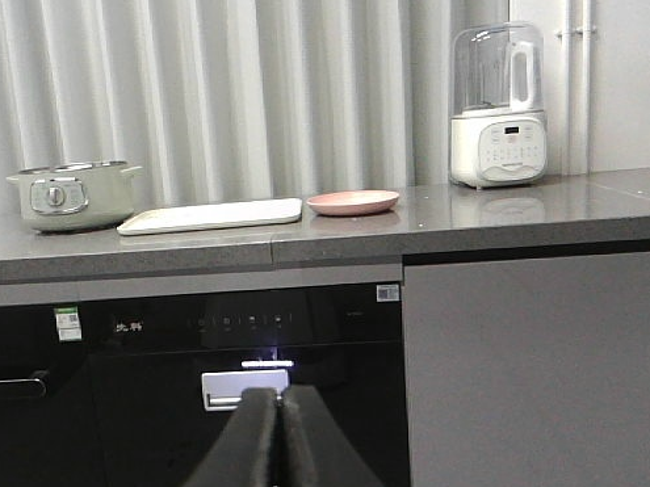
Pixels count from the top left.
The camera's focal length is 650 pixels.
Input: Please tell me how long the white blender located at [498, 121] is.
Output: 0.36 m
